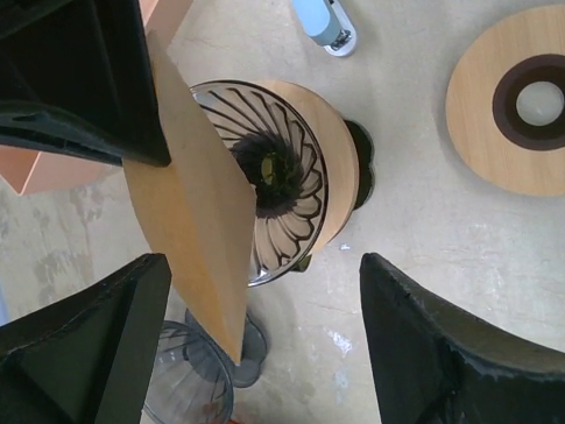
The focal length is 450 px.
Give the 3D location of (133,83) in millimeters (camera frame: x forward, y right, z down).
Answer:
(170, -57, -49)

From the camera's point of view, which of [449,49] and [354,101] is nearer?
[449,49]

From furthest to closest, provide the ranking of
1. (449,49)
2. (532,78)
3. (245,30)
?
(245,30), (449,49), (532,78)

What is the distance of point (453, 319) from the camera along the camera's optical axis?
91mm

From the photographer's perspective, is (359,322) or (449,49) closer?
(449,49)

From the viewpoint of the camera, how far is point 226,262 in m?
0.198

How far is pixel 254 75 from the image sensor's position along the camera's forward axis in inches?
15.29

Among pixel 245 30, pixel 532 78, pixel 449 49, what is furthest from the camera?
pixel 245 30

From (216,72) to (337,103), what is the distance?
11.7 cm

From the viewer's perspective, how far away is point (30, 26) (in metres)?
0.131

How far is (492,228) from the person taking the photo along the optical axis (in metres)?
0.337

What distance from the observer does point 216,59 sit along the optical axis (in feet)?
1.314

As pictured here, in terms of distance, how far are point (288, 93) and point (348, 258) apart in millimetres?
165

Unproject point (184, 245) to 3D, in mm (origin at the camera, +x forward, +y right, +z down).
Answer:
(182, -39, 13)

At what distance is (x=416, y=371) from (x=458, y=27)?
0.298 metres

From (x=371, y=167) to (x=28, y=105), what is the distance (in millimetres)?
279

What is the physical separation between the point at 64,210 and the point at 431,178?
0.403 m

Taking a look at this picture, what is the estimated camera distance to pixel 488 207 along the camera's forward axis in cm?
33.4

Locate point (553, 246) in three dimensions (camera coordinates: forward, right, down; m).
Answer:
(0.322, 0.194, 0.025)

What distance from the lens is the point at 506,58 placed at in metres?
0.287

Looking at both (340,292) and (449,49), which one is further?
(340,292)

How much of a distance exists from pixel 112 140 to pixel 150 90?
31 mm

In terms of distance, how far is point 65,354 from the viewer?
0.263 ft
